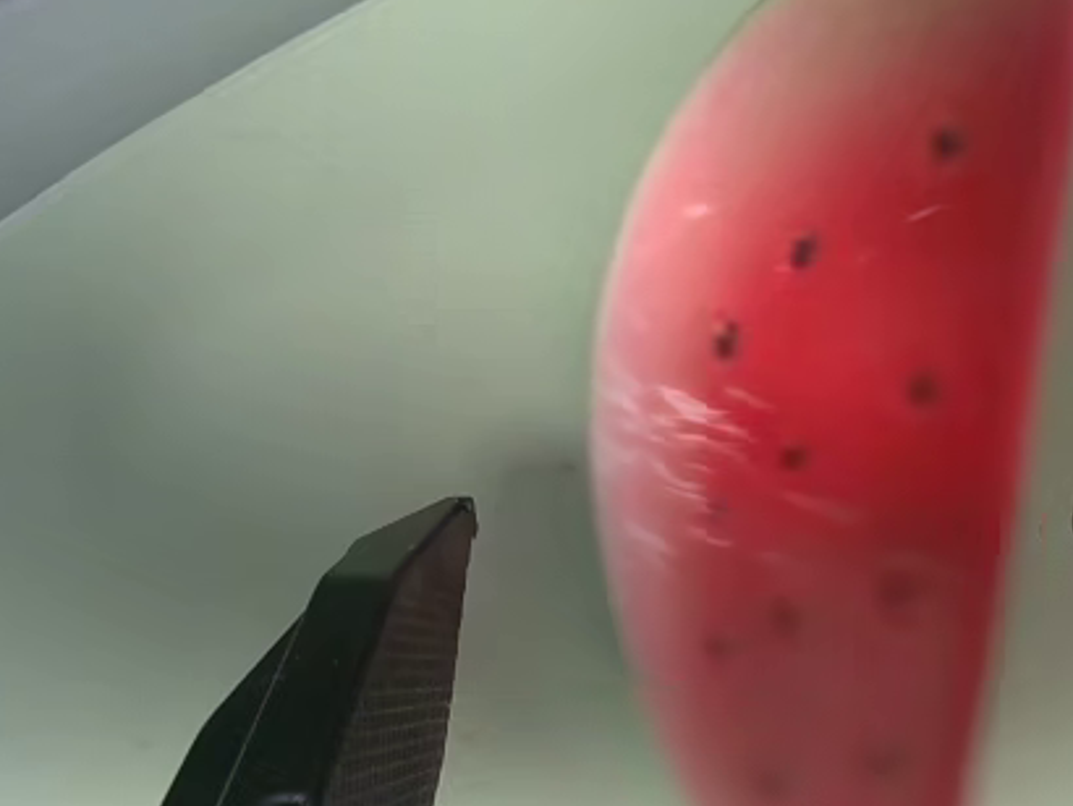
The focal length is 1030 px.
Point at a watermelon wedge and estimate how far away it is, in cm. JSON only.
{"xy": [830, 276], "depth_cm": 13.4}
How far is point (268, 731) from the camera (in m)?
0.08
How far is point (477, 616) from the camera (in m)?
0.14
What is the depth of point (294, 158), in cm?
11.9
